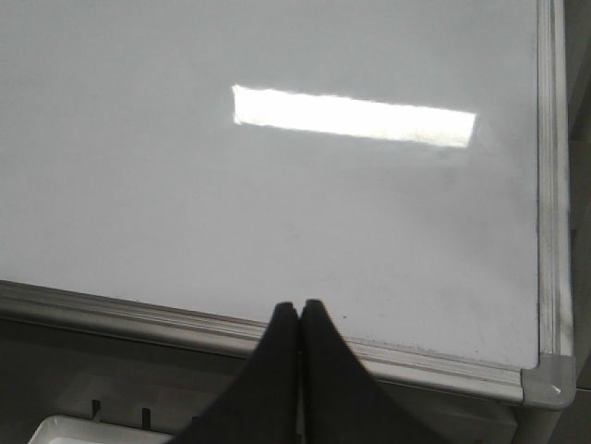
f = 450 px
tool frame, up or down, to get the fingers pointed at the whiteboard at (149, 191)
Down.
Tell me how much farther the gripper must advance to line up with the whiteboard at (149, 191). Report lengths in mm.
About 190 mm.
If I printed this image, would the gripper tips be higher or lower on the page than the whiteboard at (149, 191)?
Lower.
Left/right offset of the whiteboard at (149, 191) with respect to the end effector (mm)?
Left: 98 mm.
